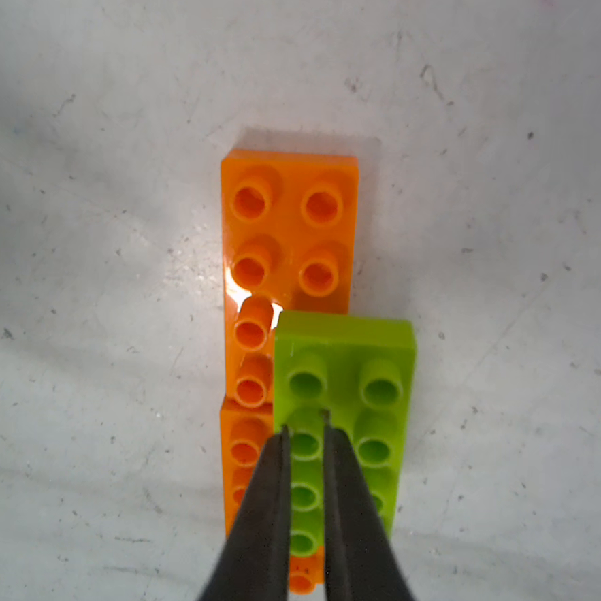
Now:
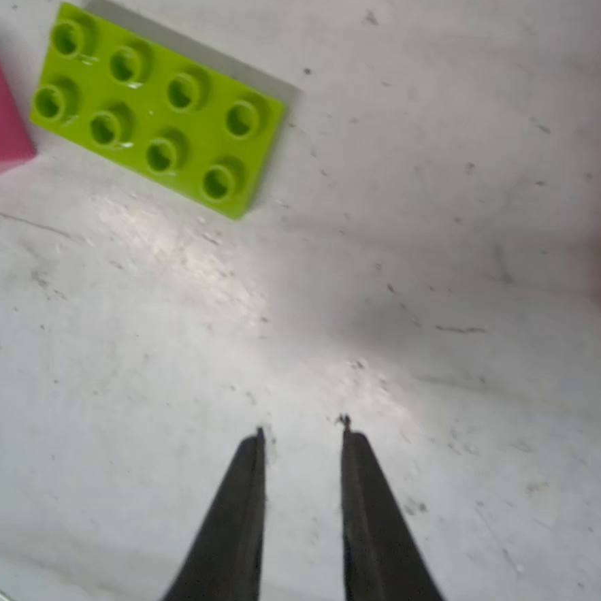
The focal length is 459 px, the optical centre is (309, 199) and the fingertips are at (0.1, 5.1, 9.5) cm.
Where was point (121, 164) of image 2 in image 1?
out of view
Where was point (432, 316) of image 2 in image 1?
[110, 531]
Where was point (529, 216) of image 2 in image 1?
[164, 472]
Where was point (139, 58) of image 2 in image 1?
out of view
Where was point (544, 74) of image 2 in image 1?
[152, 379]
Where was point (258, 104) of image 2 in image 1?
out of view
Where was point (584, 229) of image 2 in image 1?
[206, 481]
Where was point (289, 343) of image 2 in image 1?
[9, 544]
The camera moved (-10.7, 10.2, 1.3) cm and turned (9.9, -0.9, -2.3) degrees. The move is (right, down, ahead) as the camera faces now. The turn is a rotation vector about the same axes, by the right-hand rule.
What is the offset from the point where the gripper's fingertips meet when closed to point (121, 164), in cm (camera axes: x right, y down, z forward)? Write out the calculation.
Same point in image 1: out of view, so can't triangulate
Estimated depth ≈ 12.2 cm
Right of the camera = (x − centre x) × depth / focal length = (121 − 309) × 12.2 / 459 = -5.0 cm
Down from the camera = (y − centre y) × depth / focal length = (164 − 199) × 12.2 / 459 = -0.9 cm
From the fingertips = (right, down, depth) − fingertips = (-5.0, -0.9, 12.2) − (0.1, 5.1, 9.5) = (-5.1, -6.0, 2.7) cm
If I closed now, would that point be between the fingertips? no
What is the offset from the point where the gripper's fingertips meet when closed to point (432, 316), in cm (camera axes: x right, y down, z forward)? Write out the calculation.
Same point in image 1: (110, 531)
Lens distortion: small
Without the rotation = (110, 531) rotated by (-9.9, 0.9, 2.3) degrees = (71, 657)
Parallax in x = 71 − 432 = -361 px
Pixels from centre = 71 − 309 = -238 px
Depth = (focal length × move right − pixels from centre × move ahead) / parallax = (459 × (-10.7) − (-238) × 1.3) / (-361) = (-4911.3 − (-309.4)) / (-361) = -4601.9 / (-361) = 12.7 cm
Right of the camera ≈ 3.4 cm
Down from the camera ≈ 3.0 cm
From the fingertips = (right, down, depth) − fingertips = (3.4, 3.0, 12.7) − (0.1, 5.1, 9.5) = (3.3, -2.1, 3.2) cm
If I closed now, would that point be between the fingertips? no
